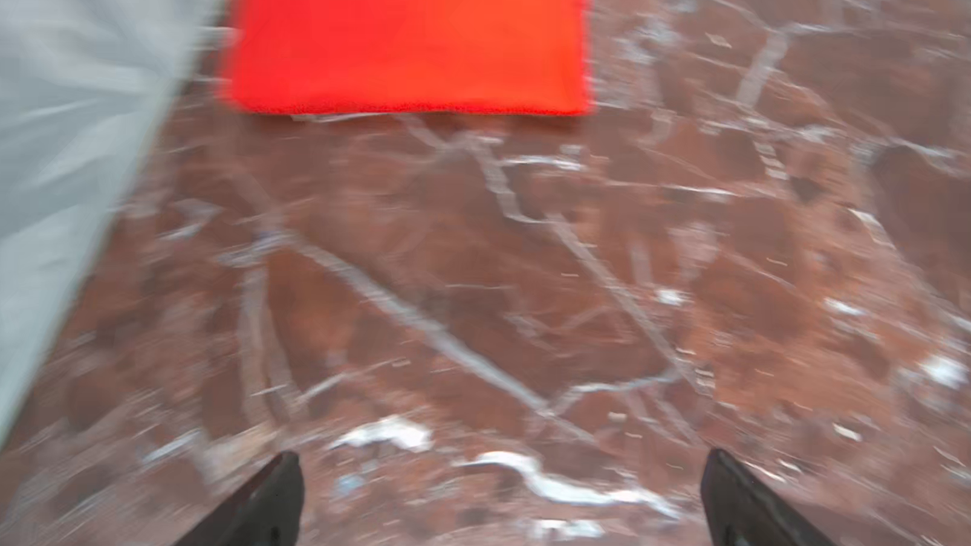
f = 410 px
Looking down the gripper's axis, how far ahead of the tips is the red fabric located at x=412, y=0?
about 0.289 m
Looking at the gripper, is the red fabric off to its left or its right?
left
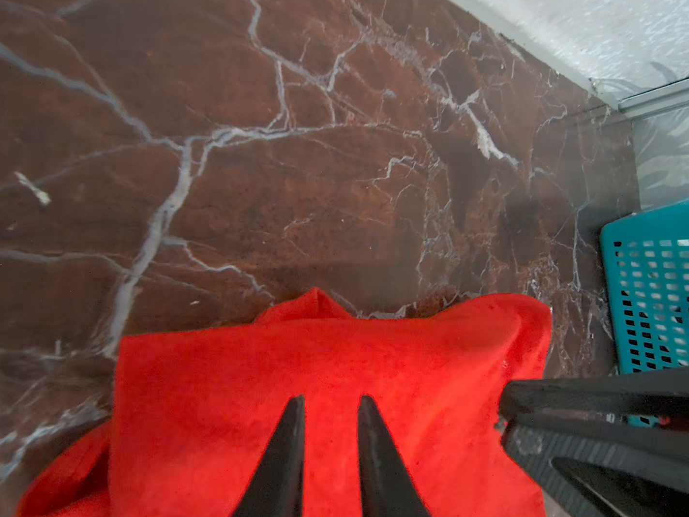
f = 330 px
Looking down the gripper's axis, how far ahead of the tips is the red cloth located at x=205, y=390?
about 0.012 m
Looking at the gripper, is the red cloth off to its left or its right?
left
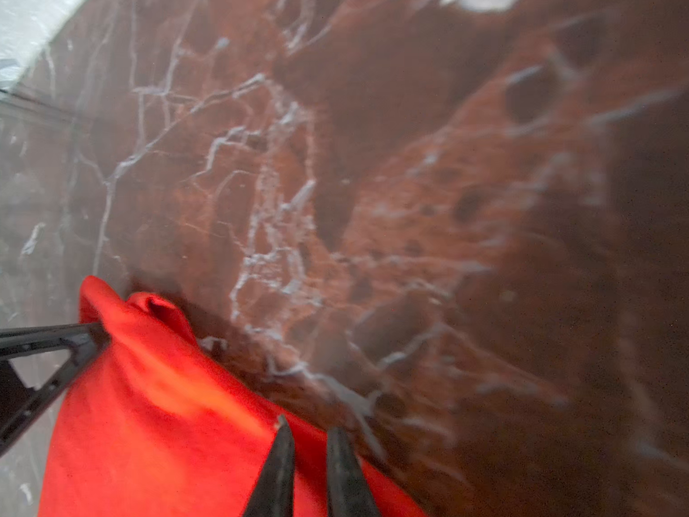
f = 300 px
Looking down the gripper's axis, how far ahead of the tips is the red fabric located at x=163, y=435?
about 0.033 m
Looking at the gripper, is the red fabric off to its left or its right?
left
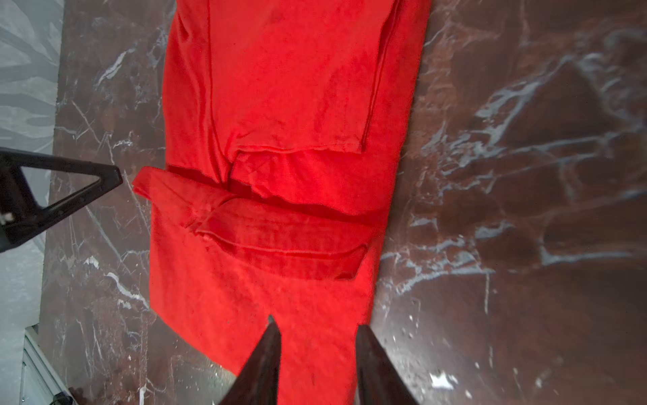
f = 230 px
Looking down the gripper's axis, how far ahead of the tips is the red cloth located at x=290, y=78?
about 0.149 m
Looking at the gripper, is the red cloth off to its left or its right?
left
